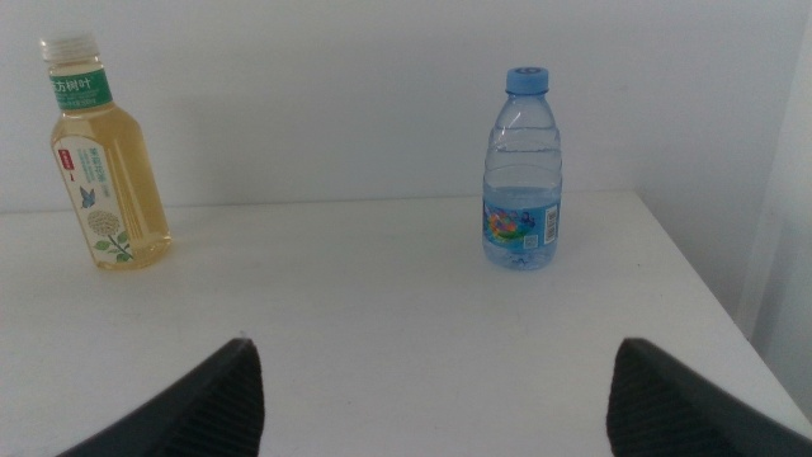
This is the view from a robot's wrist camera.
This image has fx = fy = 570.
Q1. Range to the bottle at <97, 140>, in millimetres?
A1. 480

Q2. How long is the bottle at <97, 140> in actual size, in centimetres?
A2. 21

